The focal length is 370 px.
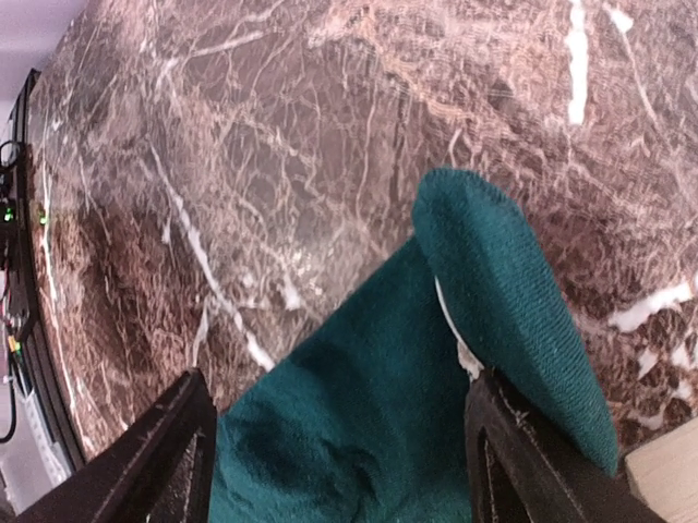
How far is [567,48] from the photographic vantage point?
0.082 m

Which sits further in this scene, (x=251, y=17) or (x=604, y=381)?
(x=251, y=17)

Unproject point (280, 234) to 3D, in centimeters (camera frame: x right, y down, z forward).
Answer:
(-1.9, -0.9, 12.4)

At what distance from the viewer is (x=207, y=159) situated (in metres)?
0.142

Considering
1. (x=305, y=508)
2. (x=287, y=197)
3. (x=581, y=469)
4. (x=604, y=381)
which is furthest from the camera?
(x=287, y=197)

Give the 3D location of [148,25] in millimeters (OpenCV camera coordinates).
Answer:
(-115, -144, 175)

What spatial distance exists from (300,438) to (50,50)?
0.481 meters

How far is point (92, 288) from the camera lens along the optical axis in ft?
0.610

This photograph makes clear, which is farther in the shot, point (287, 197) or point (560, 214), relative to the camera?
point (287, 197)

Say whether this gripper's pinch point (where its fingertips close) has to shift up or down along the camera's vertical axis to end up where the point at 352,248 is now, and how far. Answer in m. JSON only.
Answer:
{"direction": "up", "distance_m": 0.034}

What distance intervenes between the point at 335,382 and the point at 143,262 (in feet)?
0.366

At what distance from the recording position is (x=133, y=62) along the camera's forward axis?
178 mm

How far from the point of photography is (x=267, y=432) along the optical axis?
10.8 centimetres

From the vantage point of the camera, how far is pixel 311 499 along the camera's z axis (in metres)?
0.100

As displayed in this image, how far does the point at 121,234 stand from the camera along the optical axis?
0.560 feet

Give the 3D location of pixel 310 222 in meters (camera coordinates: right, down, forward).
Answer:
(-0.009, -0.013, 0.119)

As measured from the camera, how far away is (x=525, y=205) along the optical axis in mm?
90

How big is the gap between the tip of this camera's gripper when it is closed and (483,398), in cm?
3.1

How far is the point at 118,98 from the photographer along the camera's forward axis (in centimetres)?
18.3

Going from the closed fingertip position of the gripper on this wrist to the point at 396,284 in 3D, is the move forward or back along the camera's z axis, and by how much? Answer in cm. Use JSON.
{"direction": "forward", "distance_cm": 2.1}

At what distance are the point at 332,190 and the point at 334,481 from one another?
91mm

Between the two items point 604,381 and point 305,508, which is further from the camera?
point 305,508

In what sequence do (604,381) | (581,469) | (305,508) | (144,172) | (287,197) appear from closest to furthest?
(581,469)
(604,381)
(305,508)
(287,197)
(144,172)

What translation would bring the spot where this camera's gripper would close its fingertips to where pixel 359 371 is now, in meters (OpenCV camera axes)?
(0.005, 0.001, 0.023)

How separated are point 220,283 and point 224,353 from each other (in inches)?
1.05

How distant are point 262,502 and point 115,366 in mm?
122

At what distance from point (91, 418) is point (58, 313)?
79 millimetres
